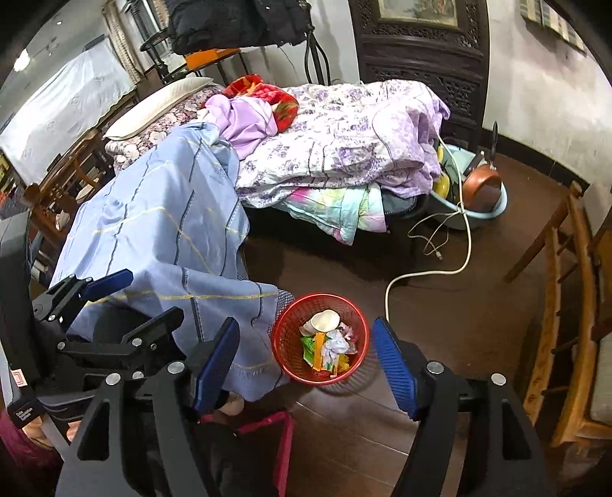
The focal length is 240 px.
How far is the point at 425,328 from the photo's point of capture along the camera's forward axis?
593 mm

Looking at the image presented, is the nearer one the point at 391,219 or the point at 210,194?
the point at 391,219

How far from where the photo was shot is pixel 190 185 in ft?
1.376

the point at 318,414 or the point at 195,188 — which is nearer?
the point at 195,188

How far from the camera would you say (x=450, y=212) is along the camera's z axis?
0.610m

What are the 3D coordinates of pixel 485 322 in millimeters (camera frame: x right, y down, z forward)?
(539, 187, 546)

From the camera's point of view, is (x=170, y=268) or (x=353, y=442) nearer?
(x=170, y=268)

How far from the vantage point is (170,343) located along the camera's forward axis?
31.1cm

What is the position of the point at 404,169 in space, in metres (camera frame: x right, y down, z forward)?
(0.196, -0.182, 0.418)

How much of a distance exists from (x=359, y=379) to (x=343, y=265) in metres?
0.359

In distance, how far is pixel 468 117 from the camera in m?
0.702

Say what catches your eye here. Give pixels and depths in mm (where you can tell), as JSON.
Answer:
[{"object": "red mesh basket", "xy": [282, 344]}, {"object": "white plastic bag", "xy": [334, 341], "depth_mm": 480}, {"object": "orange carton", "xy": [318, 353], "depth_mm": 523}, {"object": "paper cup", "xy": [323, 320], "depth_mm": 541}, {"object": "blue basin", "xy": [487, 215], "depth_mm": 570}]

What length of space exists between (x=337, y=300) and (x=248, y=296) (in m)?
0.213

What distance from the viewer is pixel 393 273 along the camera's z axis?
2.321ft

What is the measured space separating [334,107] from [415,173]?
1.654 ft

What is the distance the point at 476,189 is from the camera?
0.560m

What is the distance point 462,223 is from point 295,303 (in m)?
0.593

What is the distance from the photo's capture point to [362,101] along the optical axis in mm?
686
